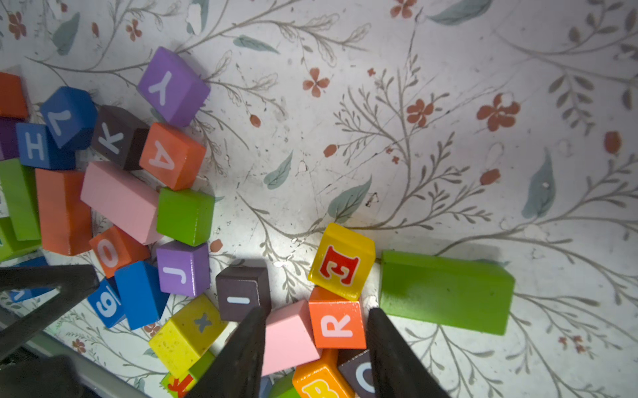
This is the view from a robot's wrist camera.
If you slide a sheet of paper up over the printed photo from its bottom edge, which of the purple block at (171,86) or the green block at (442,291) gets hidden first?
The green block.
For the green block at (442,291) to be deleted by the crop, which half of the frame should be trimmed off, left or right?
Right.
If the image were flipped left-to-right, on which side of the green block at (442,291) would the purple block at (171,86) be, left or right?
Right.
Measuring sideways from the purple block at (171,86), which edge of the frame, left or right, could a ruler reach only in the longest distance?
Right.
